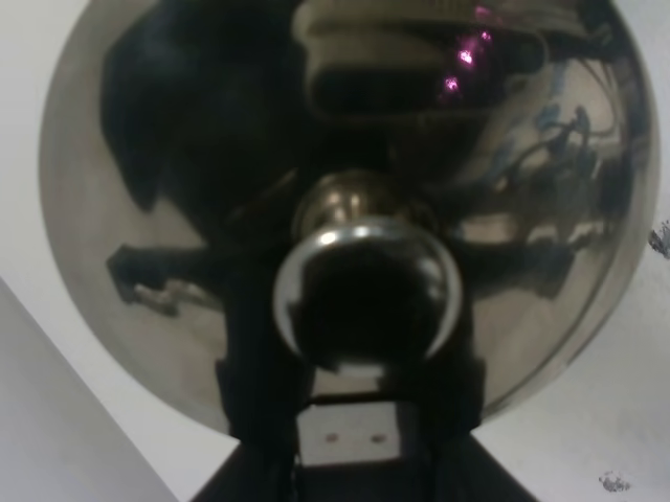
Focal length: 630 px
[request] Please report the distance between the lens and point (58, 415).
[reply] approx. 437 mm
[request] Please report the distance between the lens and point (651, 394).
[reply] approx. 205 mm
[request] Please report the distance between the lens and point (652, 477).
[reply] approx. 223 mm
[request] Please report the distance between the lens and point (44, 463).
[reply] approx. 427 mm
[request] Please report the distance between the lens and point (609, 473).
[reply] approx. 233 mm
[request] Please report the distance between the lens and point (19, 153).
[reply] approx. 289 mm
